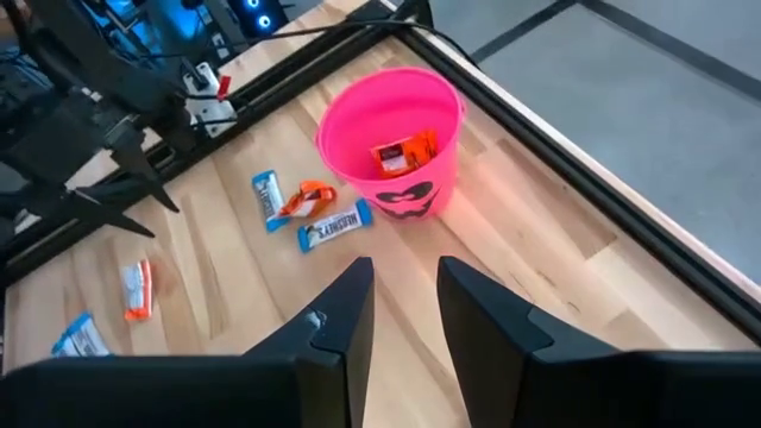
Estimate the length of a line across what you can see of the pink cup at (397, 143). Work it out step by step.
Actual size ≈ 14.3 cm
Endpoints: (358, 191), (448, 83)
Apparent size = √((448 - 358)² + (191 - 83)²) = 141 px
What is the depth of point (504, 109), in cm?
47.9
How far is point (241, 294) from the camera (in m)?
0.47
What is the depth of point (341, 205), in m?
0.49
